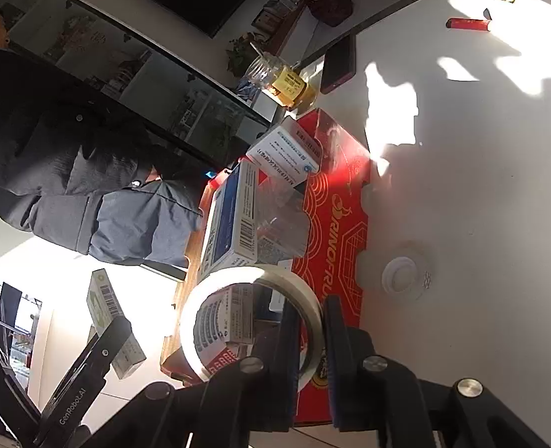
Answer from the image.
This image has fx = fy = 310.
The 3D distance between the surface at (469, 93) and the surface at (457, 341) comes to 24.1 centimetres.
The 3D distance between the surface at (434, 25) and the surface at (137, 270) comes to 107.9 centimetres.
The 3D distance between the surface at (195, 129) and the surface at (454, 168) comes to 155.4 centimetres.
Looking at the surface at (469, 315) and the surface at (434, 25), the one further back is the surface at (434, 25).
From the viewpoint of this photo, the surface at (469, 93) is 24.7 centimetres away.
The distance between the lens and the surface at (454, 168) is 23.5 centimetres.
